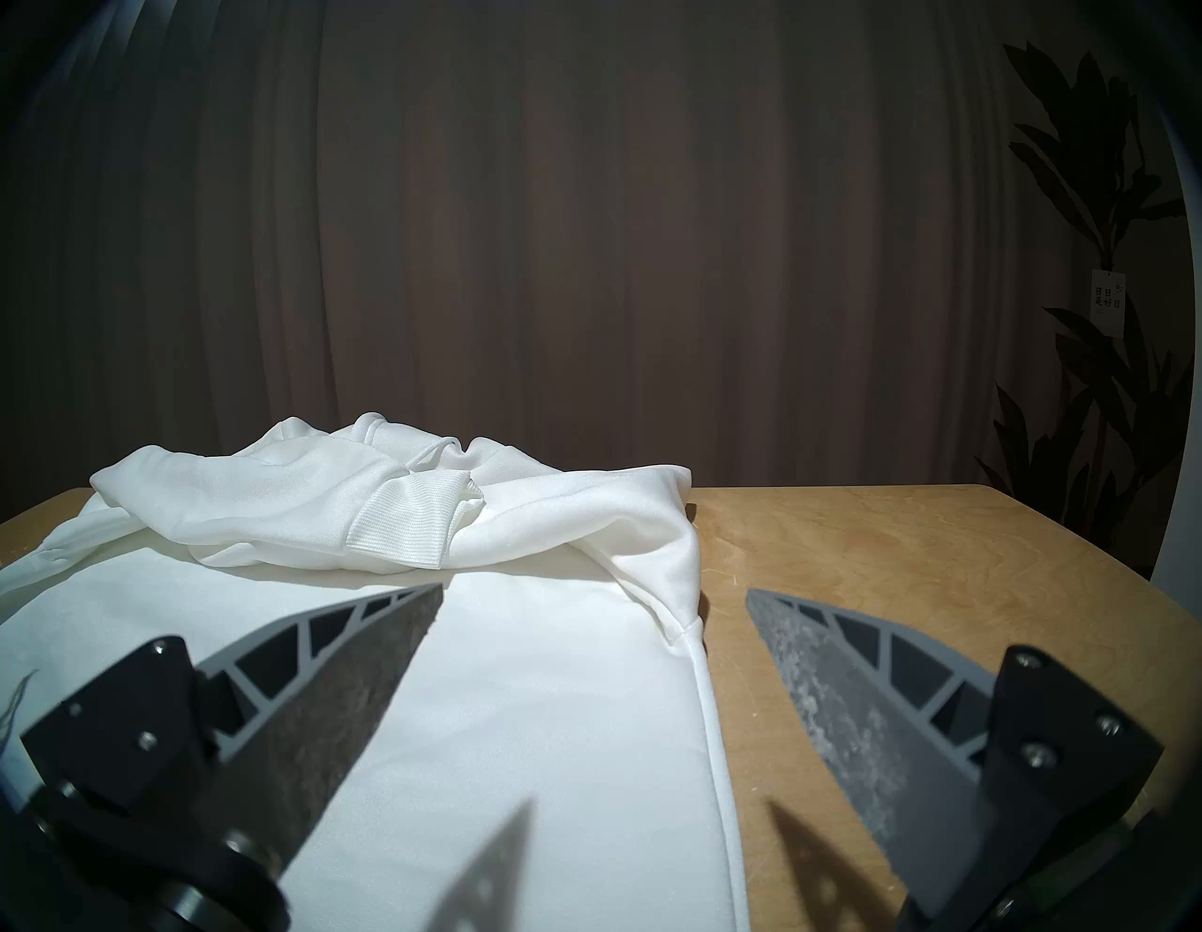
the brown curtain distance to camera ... 0.883 m
